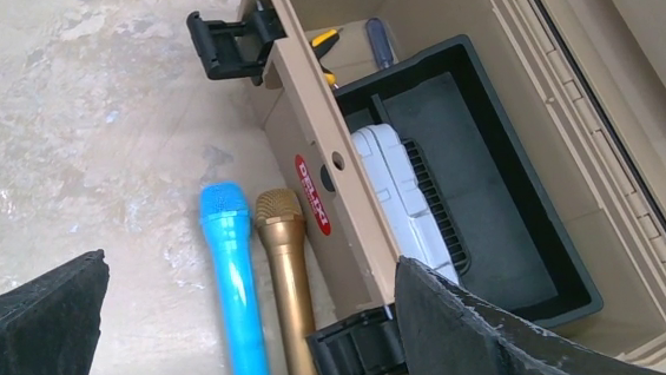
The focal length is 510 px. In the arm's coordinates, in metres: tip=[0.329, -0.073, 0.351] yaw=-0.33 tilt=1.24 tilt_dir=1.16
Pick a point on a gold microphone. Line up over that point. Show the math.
Gold microphone: at (279, 210)
Where the gripper would land: (175, 349)
Offset right in the picture ≈ 0.084 m
Offset up in the picture ≈ 0.123 m
Picture right, in the arm's axes = (cos(yaw), sin(yaw)) = (cos(-0.33), sin(-0.33)) = (0.946, -0.324)
Picture up, in the arm's axes = (-sin(yaw), cos(yaw)) = (0.324, 0.946)
Move = offset right × picture right + offset up × picture up = 0.084 × (0.946, -0.324) + 0.123 × (0.324, 0.946) = (0.119, 0.089) m
Goal = tip + move = (0.329, -0.073) + (0.119, 0.089) = (0.448, 0.016) m
Length of the move = √(0.119² + 0.089²) = 0.149 m
Already lined up (within 0.02 m)? 0.149 ≥ 0.02, so no
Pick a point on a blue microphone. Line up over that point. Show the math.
Blue microphone: at (224, 202)
Where the gripper would land: (175, 349)
Offset right in the picture ≈ 0.031 m
Offset up in the picture ≈ 0.124 m
Picture right, in the arm's axes = (cos(yaw), sin(yaw)) = (cos(-0.33), sin(-0.33)) = (0.946, -0.324)
Picture up, in the arm's axes = (-sin(yaw), cos(yaw)) = (0.324, 0.946)
Move = offset right × picture right + offset up × picture up = 0.031 × (0.946, -0.324) + 0.124 × (0.324, 0.946) = (0.070, 0.107) m
Goal = tip + move = (0.329, -0.073) + (0.070, 0.107) = (0.399, 0.034) m
Length of the move = √(0.070² + 0.107²) = 0.128 m
Already lined up (within 0.02 m)? 0.128 ≥ 0.02, so no
